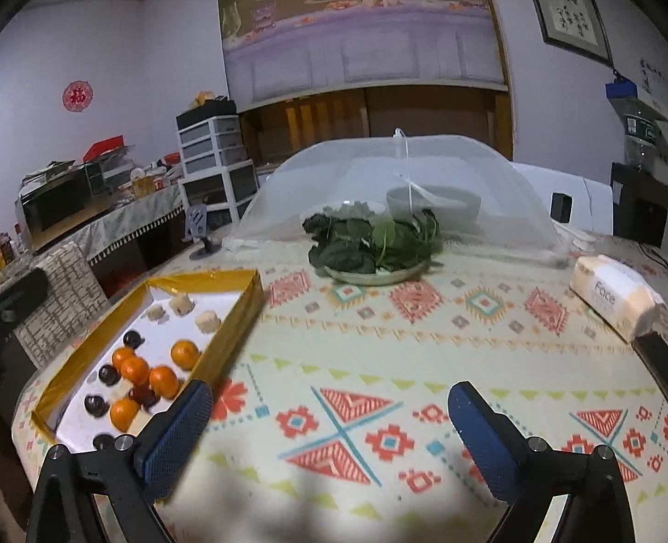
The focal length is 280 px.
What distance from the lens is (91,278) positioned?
0.761 metres

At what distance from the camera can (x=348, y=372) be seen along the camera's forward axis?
9.85 inches

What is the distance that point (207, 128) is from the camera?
4.233 ft

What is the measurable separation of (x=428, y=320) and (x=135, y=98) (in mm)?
2382

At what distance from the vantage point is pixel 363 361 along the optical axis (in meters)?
0.262

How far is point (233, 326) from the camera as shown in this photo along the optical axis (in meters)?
0.288

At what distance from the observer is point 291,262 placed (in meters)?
0.483

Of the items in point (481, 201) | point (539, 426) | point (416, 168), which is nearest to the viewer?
point (539, 426)

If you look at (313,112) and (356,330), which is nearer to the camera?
(356,330)

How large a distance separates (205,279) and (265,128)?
5.050ft

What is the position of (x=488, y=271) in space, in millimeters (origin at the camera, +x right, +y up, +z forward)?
(234, 4, 385)

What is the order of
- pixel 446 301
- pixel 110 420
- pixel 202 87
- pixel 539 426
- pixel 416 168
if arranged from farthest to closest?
pixel 202 87
pixel 416 168
pixel 446 301
pixel 110 420
pixel 539 426

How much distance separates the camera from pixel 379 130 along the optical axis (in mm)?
1397

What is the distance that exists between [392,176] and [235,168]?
1131 millimetres

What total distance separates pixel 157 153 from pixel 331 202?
6.268 ft

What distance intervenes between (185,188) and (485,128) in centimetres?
170.9

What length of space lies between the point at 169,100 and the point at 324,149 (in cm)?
176.3

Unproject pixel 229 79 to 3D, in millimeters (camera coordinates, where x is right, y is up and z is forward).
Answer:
(-616, 1184, 1341)

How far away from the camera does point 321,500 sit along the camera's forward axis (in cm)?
14.3

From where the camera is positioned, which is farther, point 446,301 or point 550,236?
point 550,236

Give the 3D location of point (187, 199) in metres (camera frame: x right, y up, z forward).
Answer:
(-0.874, 0.452, 1.508)

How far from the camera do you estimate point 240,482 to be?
6.15 inches
